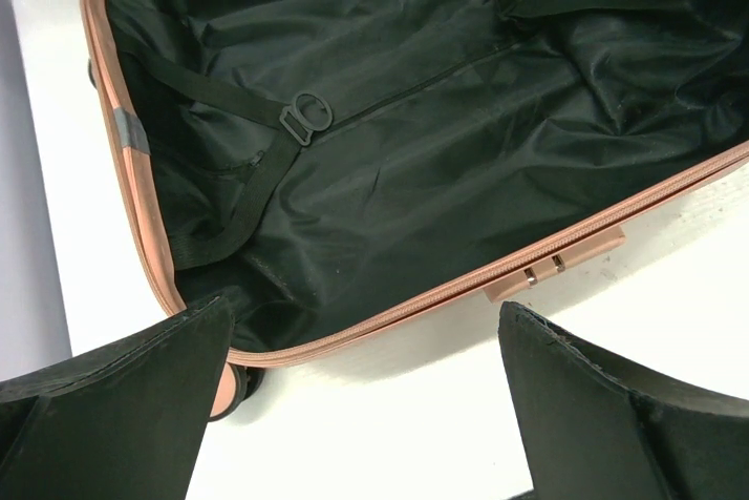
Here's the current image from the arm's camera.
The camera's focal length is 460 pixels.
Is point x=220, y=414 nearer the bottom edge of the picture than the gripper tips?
yes
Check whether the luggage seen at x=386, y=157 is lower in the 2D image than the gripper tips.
no
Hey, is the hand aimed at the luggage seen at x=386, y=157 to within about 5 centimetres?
no
